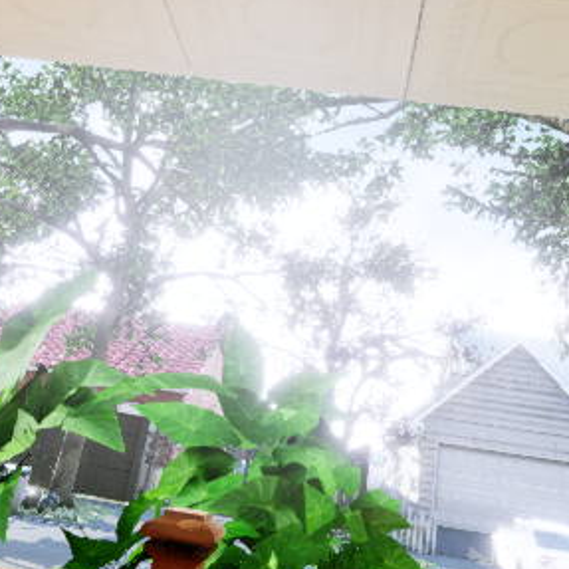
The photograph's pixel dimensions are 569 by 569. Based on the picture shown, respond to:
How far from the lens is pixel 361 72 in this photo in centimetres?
265

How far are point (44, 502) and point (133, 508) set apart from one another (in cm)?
1555

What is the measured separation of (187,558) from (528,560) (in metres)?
15.6

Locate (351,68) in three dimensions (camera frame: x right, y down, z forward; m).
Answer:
(0.30, -0.95, 2.63)

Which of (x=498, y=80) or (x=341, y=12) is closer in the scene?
(x=341, y=12)

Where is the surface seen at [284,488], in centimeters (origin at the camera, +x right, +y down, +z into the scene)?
(1, 75, 256)

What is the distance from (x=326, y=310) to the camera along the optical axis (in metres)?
37.0

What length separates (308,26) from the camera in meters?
2.40

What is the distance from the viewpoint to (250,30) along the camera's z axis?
249 centimetres

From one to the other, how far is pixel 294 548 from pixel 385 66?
189 centimetres

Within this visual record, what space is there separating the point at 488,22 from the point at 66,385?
214cm

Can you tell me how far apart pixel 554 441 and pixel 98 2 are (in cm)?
2177

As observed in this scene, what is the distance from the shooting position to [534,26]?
217cm

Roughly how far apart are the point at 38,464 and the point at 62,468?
3287 mm

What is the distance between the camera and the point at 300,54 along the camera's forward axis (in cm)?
260

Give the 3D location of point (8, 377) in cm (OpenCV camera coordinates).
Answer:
(-94, 30, 230)

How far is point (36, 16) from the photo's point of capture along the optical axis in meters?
2.66

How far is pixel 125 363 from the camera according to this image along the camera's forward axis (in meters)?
26.8

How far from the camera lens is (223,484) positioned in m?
3.58
